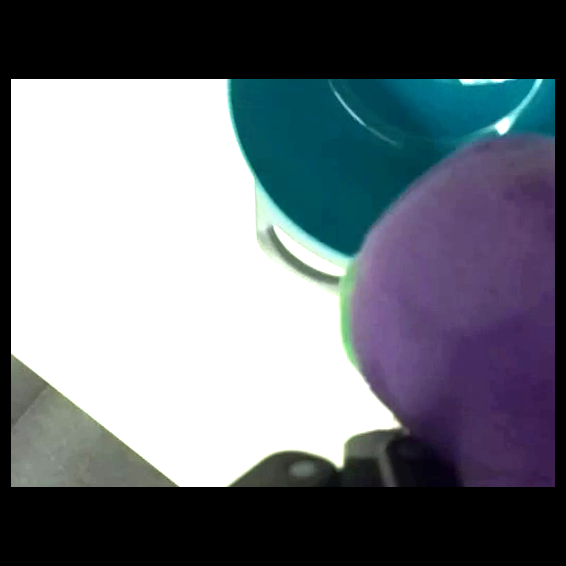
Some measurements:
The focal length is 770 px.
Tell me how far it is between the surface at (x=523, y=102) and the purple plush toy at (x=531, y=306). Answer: 20.7 cm
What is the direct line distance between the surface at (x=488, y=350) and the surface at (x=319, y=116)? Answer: 20.1 cm
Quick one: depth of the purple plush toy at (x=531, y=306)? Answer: 11.5 cm
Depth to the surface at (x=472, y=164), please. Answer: 12.8 cm
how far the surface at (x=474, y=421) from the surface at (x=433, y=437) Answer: 0.8 cm
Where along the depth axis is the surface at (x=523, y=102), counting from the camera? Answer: 30.0 cm
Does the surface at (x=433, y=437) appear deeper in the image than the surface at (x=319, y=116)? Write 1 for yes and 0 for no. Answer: 0
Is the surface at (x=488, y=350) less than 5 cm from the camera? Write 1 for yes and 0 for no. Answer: 0
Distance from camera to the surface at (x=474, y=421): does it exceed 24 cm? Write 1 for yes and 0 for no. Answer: 0
